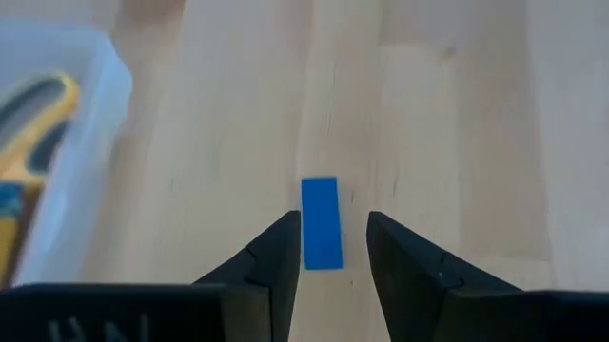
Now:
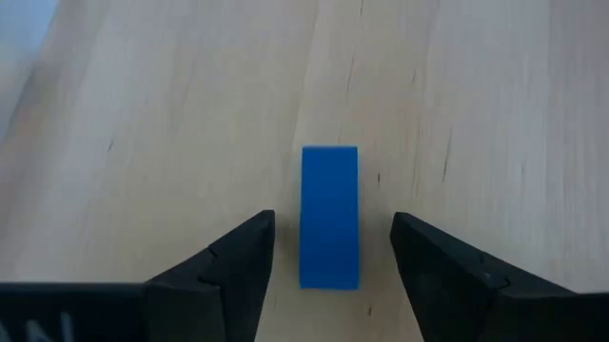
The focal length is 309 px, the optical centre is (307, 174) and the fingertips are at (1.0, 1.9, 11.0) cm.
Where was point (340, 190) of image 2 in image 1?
[327, 207]
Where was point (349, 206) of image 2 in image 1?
[334, 218]
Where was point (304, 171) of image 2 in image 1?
[303, 195]
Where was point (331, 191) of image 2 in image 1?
[322, 208]
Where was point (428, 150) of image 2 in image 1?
[383, 178]
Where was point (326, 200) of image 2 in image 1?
[319, 214]
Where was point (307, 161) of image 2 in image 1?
[305, 188]
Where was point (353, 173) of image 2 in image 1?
[335, 196]
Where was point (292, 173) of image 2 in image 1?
[295, 198]
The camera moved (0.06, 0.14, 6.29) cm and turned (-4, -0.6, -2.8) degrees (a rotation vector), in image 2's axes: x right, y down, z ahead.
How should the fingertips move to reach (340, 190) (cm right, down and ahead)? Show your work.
Same point in image 1: (327, 207)
Lens distortion: small
Without the rotation = (327, 207) rotated by (4, 0.6, 2.8) degrees = (329, 186)
Disparity in x = 329 − 340 = -11 px
Pixels from centre = 329 − 307 = 22 px
Depth = (focal length × move right − pixels from centre × move ahead) ÷ disparity = (309 × 0.06 − 22 × 6.29) ÷ (-11) = (18.54 − 138.38) ÷ (-11) = -119.84 ÷ (-11) = 10.9 cm
Right of the camera = (x − centre x) × depth ÷ focal length = (340 − 307) × 10.9 ÷ 309 = 1.2 cm
Down from the camera = (y − centre y) × depth ÷ focal length = (190 − 174) × 10.9 ÷ 309 = 0.6 cm
From the fingertips = (right, down, depth) − fingertips = (1.2, 0.6, 10.9) − (1.0, 1.9, 11.0) = (0.2, -1.3, -0.1) cm
Between the fingers? maybe
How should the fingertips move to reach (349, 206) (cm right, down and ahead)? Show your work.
Same point in image 1: (334, 218)
Lens distortion: small
Without the rotation = (334, 218) rotated by (4, 0.6, 2.8) degrees = (335, 198)
Disparity in x = 335 − 349 = -14 px
Pixels from centre = 335 − 307 = 28 px
Depth = (focal length × move right − pixels from centre × move ahead) ÷ disparity = (309 × 0.06 − 28 × 6.29) ÷ (-14) = (18.54 − 176.12) ÷ (-14) = -157.58 ÷ (-14) = 11.3 cm
Right of the camera = (x − centre x) × depth ÷ focal length = (349 − 307) × 11.3 ÷ 309 = 1.5 cm
Down from the camera = (y − centre y) × depth ÷ focal length = (206 − 174) × 11.3 ÷ 309 = 1.2 cm
From the fingertips = (right, down, depth) − fingertips = (1.5, 1.2, 11.3) − (1.0, 1.9, 11.0) = (0.5, -0.7, 0.3) cm
Between the fingers? maybe
